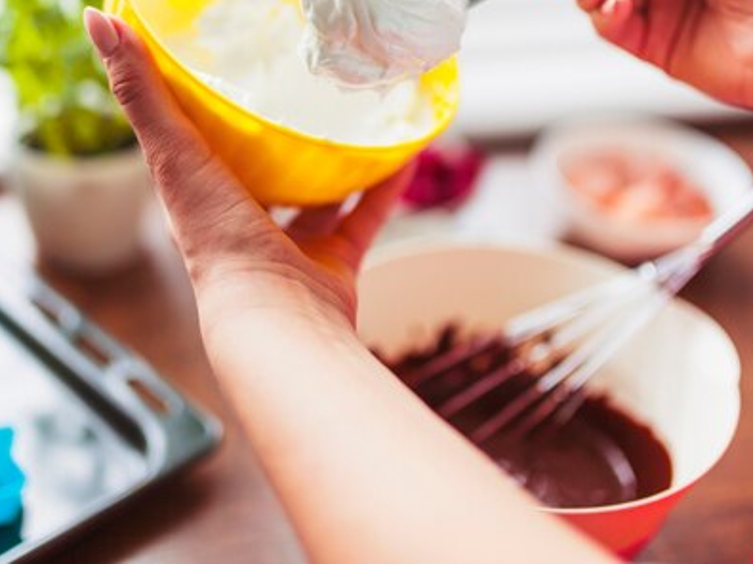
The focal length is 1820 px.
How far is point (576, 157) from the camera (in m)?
1.191
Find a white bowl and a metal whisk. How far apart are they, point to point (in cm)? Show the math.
White bowl: pixel (633, 380), depth ~ 92.6 cm
Metal whisk: pixel (599, 317), depth ~ 93.6 cm
Gap across the image ~ 3.5 cm
Depth gap = 93.6 - 92.6 = 1.0 cm
Distance = sqrt(gap across the image**2 + depth gap**2) = sqrt(3.5**2 + 1.0**2) = 3.6 cm
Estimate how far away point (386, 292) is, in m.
0.930
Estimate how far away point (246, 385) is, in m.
0.722
